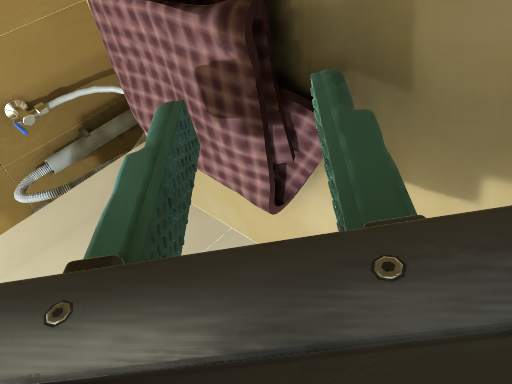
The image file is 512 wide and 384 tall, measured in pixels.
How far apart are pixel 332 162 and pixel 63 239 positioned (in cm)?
70.8

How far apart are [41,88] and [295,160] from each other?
1.12 meters

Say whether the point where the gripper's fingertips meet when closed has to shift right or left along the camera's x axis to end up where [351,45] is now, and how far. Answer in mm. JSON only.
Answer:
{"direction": "right", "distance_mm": 34}

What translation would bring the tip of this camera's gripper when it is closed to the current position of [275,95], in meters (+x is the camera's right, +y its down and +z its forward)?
(0.009, -0.008, 0.008)

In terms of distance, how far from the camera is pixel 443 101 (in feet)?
0.43

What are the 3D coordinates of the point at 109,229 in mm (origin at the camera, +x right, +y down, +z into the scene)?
(-34, 9, 100)

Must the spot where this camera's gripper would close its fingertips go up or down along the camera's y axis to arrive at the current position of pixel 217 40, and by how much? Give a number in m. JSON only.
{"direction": "up", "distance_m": 0.023}

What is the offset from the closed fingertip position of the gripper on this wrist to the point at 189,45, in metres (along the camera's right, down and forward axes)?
(-0.023, -0.025, 0.006)

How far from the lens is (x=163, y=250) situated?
10.3 cm

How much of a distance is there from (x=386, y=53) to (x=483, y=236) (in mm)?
91

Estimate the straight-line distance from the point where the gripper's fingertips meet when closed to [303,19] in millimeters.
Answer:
38

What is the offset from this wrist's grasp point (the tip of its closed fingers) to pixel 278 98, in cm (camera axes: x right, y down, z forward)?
(1.0, -0.7, 1.2)

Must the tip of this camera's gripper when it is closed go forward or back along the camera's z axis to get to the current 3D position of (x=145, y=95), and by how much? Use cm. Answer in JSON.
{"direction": "forward", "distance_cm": 5.2}

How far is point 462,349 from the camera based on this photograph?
4.8 centimetres

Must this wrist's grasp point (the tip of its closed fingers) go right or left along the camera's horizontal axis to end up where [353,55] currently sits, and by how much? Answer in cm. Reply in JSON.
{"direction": "right", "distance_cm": 3.5}

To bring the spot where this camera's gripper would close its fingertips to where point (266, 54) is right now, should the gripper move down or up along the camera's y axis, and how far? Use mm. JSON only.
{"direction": "up", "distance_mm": 20}

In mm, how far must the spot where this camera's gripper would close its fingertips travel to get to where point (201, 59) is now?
28

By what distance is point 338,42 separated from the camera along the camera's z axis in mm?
147

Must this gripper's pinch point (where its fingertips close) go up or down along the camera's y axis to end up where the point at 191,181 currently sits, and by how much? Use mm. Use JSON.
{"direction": "down", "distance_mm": 25}

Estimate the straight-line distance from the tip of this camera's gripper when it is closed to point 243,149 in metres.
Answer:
0.03
